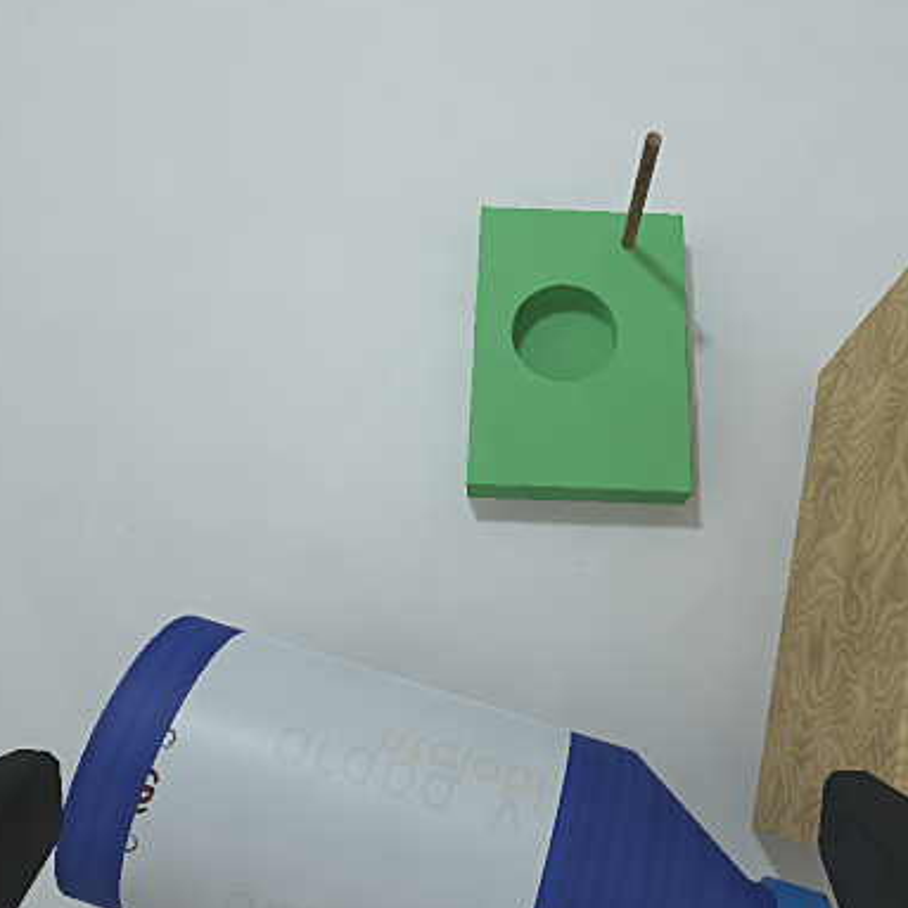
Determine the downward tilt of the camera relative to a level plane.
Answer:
about 73 deg
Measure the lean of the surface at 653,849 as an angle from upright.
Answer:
about 49 deg
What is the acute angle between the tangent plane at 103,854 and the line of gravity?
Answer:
about 56 deg
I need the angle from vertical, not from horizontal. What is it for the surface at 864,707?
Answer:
about 0 deg
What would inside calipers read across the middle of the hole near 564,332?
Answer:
about 33 millimetres
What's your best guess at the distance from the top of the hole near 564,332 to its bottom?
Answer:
about 11 millimetres
